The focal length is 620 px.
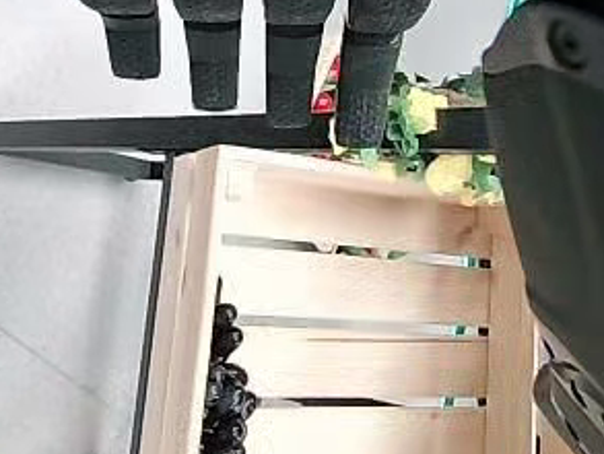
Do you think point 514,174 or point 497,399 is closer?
point 514,174

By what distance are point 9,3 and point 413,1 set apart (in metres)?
0.71

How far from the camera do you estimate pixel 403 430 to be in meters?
0.53

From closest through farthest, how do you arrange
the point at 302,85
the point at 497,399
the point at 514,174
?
the point at 514,174 → the point at 302,85 → the point at 497,399

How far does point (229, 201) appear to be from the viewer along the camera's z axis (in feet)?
1.42

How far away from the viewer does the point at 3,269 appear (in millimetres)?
712

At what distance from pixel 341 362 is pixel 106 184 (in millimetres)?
485

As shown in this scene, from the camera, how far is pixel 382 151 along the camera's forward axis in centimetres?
40.9

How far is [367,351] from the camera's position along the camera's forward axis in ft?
1.70

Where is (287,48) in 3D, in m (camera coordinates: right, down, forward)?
(-0.003, -0.043, 0.146)

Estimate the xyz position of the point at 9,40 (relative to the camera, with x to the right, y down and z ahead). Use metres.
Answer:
(-0.344, -0.220, 0.694)

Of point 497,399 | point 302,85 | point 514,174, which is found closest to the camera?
point 514,174

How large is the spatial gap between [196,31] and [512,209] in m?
0.10

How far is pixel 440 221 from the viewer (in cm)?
48.6

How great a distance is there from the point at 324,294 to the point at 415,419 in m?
0.13

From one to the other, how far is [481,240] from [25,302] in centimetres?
53.0

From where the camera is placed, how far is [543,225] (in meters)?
0.08

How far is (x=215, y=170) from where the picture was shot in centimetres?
39.5

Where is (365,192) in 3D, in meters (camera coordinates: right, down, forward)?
(0.045, -0.026, 0.443)

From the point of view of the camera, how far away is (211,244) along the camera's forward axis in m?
0.39
